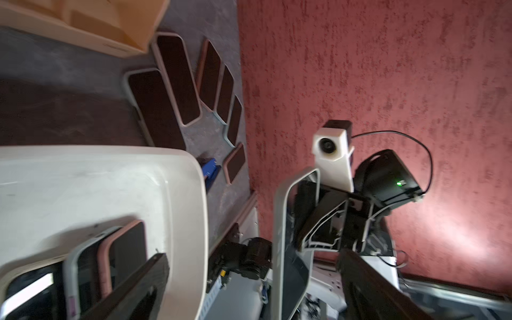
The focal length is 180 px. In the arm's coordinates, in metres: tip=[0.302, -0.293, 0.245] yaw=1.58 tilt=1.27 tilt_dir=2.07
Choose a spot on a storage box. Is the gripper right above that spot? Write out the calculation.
Storage box: at (111, 27)
Going straight down, the gripper lands at: (28, 215)
Gap right in the picture ≈ 0.066 m
Gap up in the picture ≈ 0.208 m
Picture right, in the arm's axes = (cos(yaw), sin(yaw)) = (cos(1.58), sin(1.58)) = (-0.009, 1.000)
Picture up, in the arm's axes = (-sin(yaw), cos(yaw)) = (-1.000, -0.009)
Move = gap right · picture right + gap up · picture up = 0.066 · (-0.009, 1.000) + 0.208 · (-1.000, -0.009) = (-0.209, 0.064) m
New position = tip + move = (0.302, -0.293) + (-0.209, 0.064) = (0.093, -0.229) m
Length of the move = √((-0.209)² + 0.064²) = 0.219 m
Lined up (within 0.02 m)? 0.219 ≥ 0.02, so no
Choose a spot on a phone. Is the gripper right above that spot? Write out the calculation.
Phone: at (168, 46)
Going straight down, the gripper lands at: (28, 215)
Gap right in the picture ≈ 0.156 m
Gap up in the picture ≈ 0.236 m
Picture right, in the arm's axes = (cos(yaw), sin(yaw)) = (cos(1.58), sin(1.58)) = (-0.009, 1.000)
Picture up, in the arm's axes = (-sin(yaw), cos(yaw)) = (-1.000, -0.009)
Move = gap right · picture right + gap up · picture up = 0.156 · (-0.009, 1.000) + 0.236 · (-1.000, -0.009) = (-0.237, 0.154) m
New position = tip + move = (0.302, -0.293) + (-0.237, 0.154) = (0.065, -0.139) m
Length of the move = √((-0.237)² + 0.154²) = 0.283 m
Lined up (within 0.02 m)? 0.283 ≥ 0.02, so no
